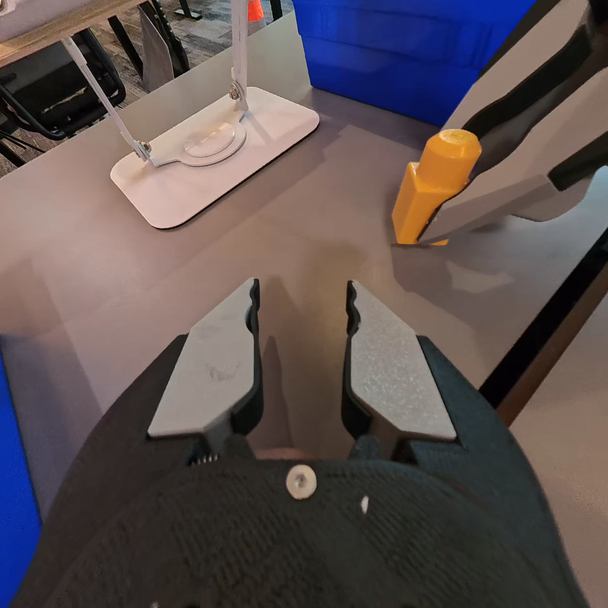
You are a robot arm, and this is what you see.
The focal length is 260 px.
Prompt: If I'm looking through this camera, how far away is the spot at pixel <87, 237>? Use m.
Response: 0.267 metres

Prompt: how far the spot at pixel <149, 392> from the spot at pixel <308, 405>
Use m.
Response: 0.105 metres

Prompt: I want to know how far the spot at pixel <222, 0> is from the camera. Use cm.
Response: 317.0 centimetres

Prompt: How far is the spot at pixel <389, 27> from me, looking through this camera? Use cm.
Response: 22.3 centimetres

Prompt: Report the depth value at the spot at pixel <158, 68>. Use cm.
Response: 165.4 centimetres

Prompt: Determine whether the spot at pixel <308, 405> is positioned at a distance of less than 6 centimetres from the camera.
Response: no

